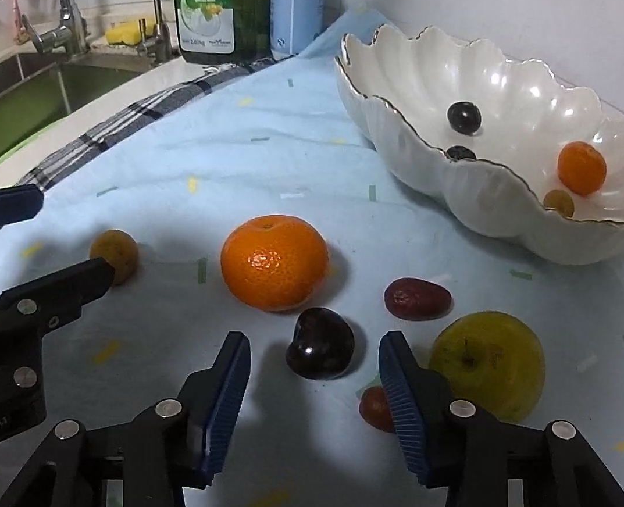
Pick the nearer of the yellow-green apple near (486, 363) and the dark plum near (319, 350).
Comparing how far the yellow-green apple near (486, 363) and the dark plum near (319, 350) are from the camera, the nearer is the yellow-green apple.
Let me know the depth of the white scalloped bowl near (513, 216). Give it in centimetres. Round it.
The range from the camera to the white scalloped bowl near (513, 216) is 14 cm.
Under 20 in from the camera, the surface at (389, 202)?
yes
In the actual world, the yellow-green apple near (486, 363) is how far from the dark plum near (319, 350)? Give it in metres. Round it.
The distance from the yellow-green apple near (486, 363) to the dark plum near (319, 350) is 0.06 m.
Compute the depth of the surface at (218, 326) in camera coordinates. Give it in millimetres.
The z-distance from the camera to the surface at (218, 326) is 152 mm.
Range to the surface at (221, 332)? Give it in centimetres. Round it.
The range from the camera to the surface at (221, 332) is 15 cm.
